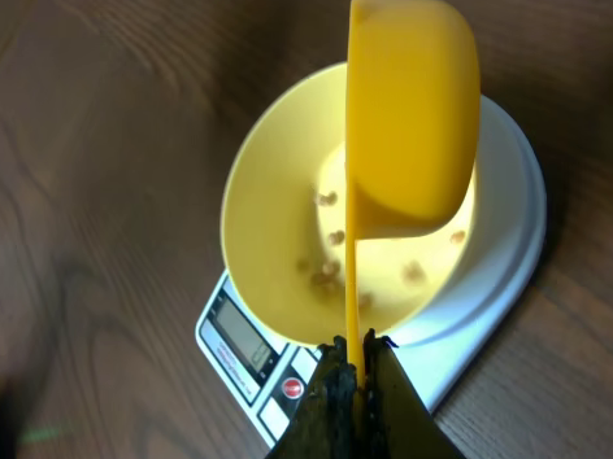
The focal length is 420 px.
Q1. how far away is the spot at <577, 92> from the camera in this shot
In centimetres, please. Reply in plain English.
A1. It's about 20.1 cm away.

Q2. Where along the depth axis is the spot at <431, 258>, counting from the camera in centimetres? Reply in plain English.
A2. It's 17.6 cm away.

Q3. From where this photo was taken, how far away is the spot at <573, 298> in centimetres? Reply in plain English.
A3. 18.1 cm or so.

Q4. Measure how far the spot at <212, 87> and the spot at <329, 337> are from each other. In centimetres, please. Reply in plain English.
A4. I'd say 28.7 cm.

